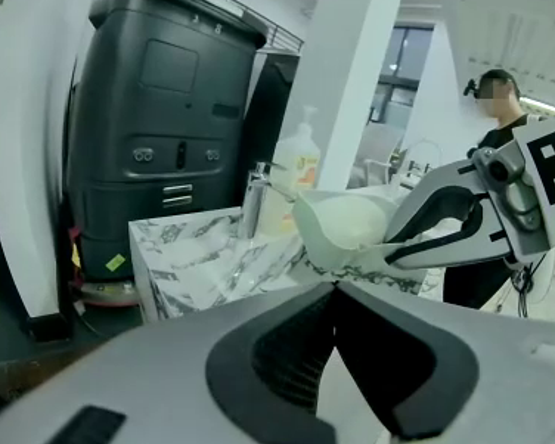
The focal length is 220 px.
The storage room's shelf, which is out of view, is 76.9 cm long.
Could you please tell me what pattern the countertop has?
Grey and white marble veining

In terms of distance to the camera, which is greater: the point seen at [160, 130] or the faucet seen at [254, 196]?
The point seen at [160, 130].

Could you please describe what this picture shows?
A gripper holds a pale, bowl-like container by a marble-patterned counter with a faucet and a pump bottle, while a large dark cabinet-like unit stands to the left and a person in black stands in the background at right.

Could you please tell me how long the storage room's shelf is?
The storage room's shelf is 76.9 cm long.

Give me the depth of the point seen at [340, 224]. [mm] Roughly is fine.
178 mm.

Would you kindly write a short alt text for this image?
A robotic gripper holding a pale container beside a counter with a faucet and a pump bottle.

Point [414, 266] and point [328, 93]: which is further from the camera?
Point [328, 93].

